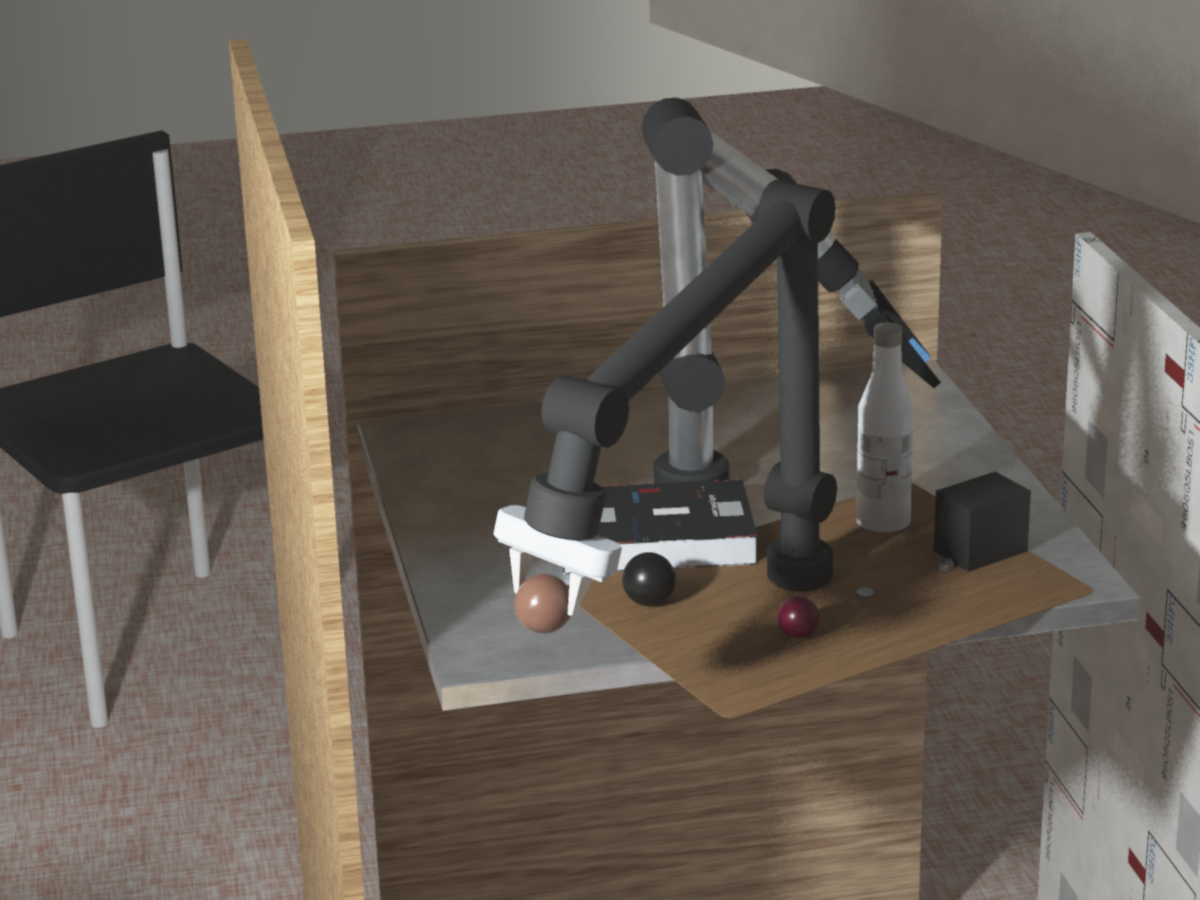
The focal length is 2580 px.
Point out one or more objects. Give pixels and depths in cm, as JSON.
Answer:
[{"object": "block", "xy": [982, 521], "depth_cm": 273.9}]

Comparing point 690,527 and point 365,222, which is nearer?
point 690,527

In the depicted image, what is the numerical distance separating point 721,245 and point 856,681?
2.205 feet

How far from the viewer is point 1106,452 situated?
10.648 ft

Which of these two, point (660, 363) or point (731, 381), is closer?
point (660, 363)

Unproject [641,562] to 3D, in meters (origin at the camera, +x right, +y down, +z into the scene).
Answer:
(0.043, 0.117, 2.677)

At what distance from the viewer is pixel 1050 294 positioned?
5.92 m

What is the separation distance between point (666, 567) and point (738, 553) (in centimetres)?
12.7

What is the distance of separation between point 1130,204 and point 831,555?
155.52 inches

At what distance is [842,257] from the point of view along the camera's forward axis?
2.88m

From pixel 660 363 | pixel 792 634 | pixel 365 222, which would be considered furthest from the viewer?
pixel 365 222

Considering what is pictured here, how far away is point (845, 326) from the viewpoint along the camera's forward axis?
128.25 inches

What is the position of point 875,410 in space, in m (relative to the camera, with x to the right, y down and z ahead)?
(0.298, -0.043, 2.789)

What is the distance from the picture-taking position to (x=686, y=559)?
109.34 inches

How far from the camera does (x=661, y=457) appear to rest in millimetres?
2953

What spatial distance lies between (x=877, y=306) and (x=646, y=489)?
0.33 meters

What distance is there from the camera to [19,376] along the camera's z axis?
5.64 metres

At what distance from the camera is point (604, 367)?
232.0 centimetres
